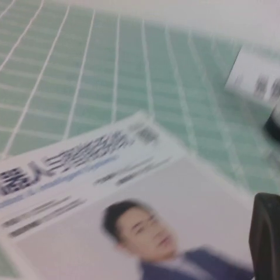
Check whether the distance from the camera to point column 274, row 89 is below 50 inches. Yes
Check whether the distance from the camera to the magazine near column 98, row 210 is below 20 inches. Yes
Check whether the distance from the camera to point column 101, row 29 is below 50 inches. Yes
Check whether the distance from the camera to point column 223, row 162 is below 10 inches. No
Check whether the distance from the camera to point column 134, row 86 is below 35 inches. Yes
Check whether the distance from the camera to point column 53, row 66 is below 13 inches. No
